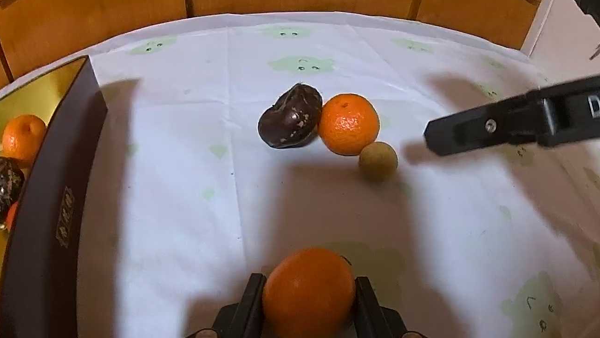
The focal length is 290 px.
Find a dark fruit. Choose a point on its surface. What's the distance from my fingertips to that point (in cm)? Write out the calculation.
Where the fingertips would meet: pixel (307, 282), depth ~ 13.1 cm
Dark fruit: pixel (290, 120), depth ~ 16.0 cm
Ahead = object depth - fingertip depth = 16.0 - 13.1 = 2.9 cm
Right of the fingertips ~ -1.0 cm
Down from the fingertips ~ -8.6 cm
Straight-line distance = sqrt(ahead**2 + right**2 + down**2) = sqrt(2.9**2 + (-1.0)**2 + (-8.6)**2) = 9.1 cm
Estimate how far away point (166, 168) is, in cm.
16.0
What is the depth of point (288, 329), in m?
0.10
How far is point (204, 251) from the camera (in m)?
0.13
